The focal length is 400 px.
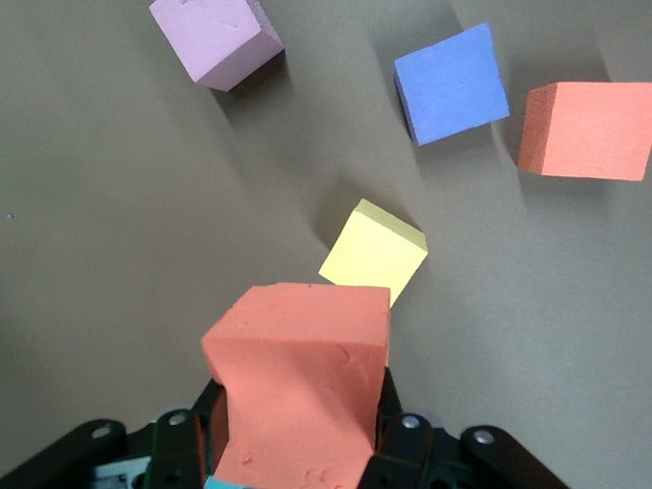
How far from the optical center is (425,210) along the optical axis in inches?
13.50

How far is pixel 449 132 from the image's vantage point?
268 millimetres

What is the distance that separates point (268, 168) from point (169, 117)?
0.337 ft

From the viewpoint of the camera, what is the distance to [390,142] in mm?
332

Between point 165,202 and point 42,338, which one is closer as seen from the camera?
point 165,202

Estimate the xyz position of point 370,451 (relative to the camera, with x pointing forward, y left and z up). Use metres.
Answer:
(0.130, -0.014, -0.067)

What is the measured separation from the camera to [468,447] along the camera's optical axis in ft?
0.346

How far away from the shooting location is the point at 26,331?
0.461m

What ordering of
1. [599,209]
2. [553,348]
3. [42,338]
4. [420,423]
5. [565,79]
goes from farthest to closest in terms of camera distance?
[42,338] > [553,348] > [599,209] > [565,79] > [420,423]

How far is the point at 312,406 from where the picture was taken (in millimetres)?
130

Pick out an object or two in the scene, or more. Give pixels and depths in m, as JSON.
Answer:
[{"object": "purple block", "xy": [212, 39], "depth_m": 0.275}, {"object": "orange block", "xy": [301, 392], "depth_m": 0.130}, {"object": "brown tabletop", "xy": [123, 256], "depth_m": 0.409}, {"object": "yellow block", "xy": [372, 252], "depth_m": 0.300}]

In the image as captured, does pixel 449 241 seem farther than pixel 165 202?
No

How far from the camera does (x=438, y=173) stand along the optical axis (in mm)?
333

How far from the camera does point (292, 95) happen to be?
335mm

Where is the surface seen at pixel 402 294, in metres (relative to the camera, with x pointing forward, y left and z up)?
(0.368, -0.069, -0.043)

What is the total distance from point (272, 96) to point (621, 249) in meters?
0.319

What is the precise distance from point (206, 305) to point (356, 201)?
189 millimetres

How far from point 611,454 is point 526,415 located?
0.288 ft
